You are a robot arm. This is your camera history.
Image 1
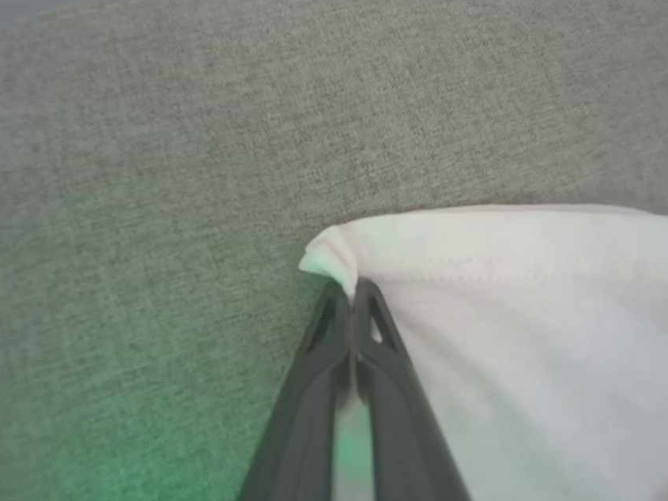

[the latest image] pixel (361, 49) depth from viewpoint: 4 in
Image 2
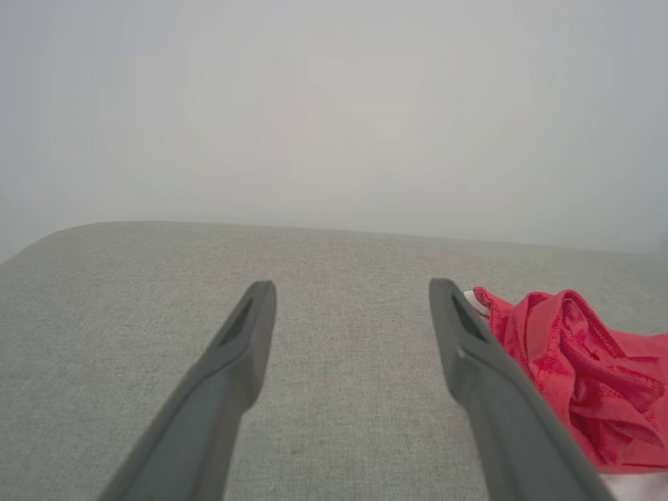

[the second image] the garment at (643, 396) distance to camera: 7 in
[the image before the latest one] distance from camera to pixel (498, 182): 4 in
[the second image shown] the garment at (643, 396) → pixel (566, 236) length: 24 in
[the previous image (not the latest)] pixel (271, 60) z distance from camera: 4 in
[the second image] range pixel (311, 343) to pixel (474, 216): 20 in
